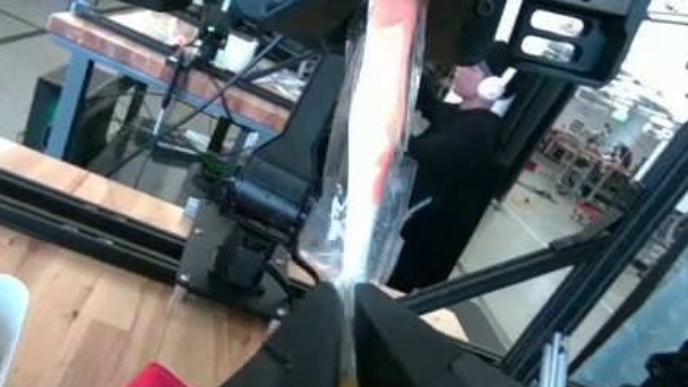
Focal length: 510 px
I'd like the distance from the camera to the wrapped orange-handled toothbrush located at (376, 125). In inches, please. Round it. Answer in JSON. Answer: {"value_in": 5}
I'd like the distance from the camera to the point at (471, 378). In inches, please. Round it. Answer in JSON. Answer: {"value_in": 3}
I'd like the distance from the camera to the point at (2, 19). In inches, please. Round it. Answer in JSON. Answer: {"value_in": 162}
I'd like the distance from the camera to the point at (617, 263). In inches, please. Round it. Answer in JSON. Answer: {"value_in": 22}
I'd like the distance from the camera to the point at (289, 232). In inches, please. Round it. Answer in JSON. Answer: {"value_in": 20}
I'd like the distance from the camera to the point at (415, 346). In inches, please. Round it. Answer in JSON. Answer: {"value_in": 3}
